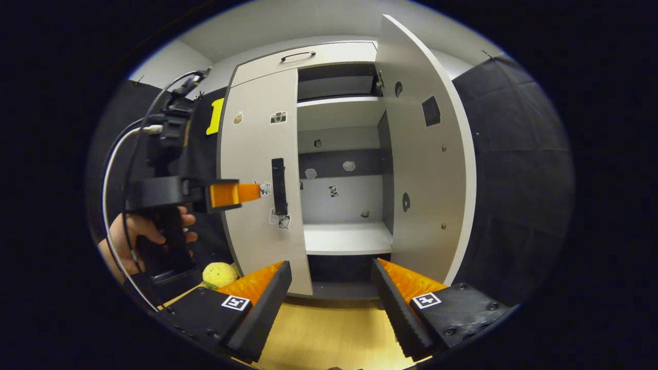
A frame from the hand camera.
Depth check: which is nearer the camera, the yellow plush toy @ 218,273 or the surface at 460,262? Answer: surface at 460,262
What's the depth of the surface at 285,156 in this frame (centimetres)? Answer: 39.0
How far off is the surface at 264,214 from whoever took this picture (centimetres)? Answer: 41.3
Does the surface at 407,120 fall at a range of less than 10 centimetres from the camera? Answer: Nope
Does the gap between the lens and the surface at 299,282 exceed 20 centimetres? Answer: Yep
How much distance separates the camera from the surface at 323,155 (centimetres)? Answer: 66.8
